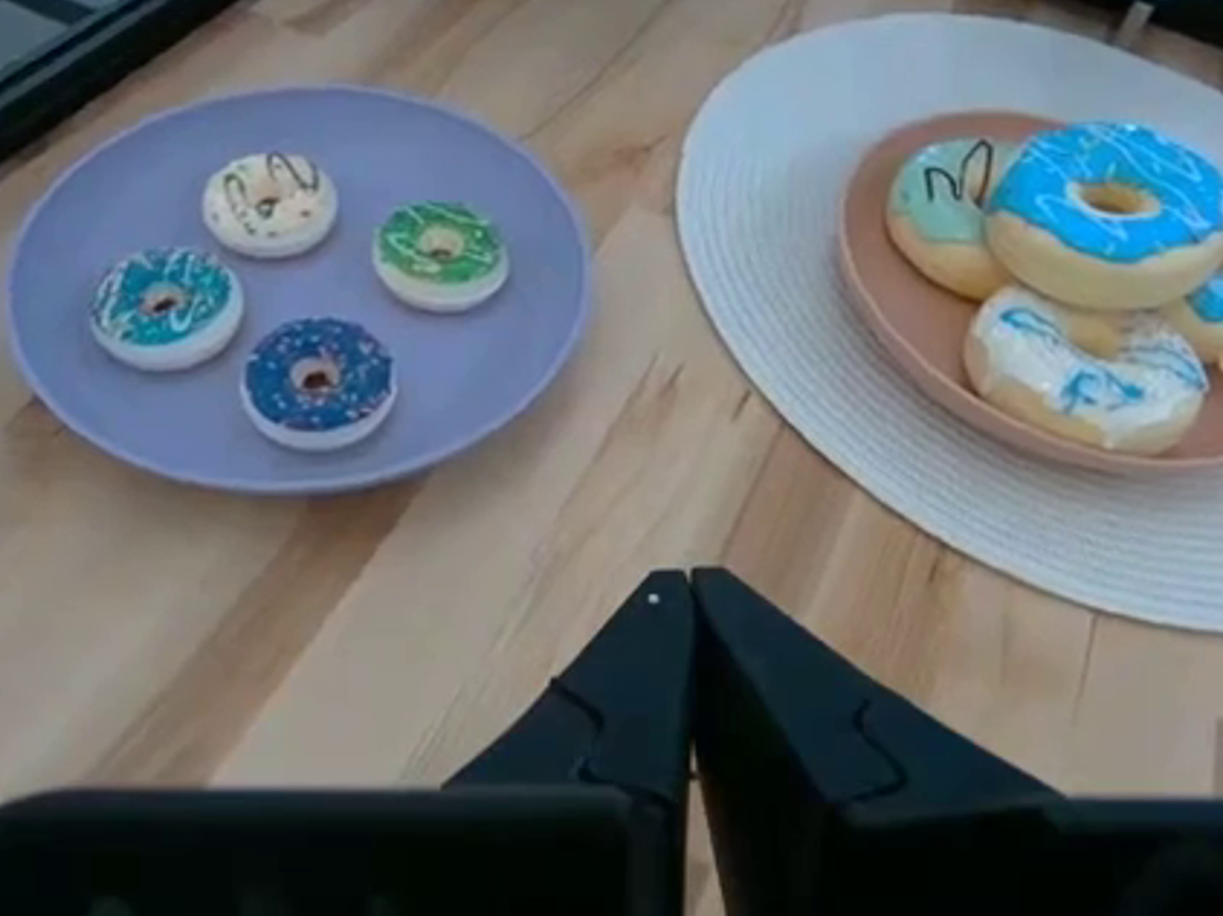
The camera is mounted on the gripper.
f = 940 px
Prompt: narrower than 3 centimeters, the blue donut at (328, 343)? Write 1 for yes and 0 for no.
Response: 0

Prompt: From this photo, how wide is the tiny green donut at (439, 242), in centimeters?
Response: 4.3 centimeters

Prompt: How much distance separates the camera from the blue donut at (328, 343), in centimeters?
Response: 30.2 centimeters

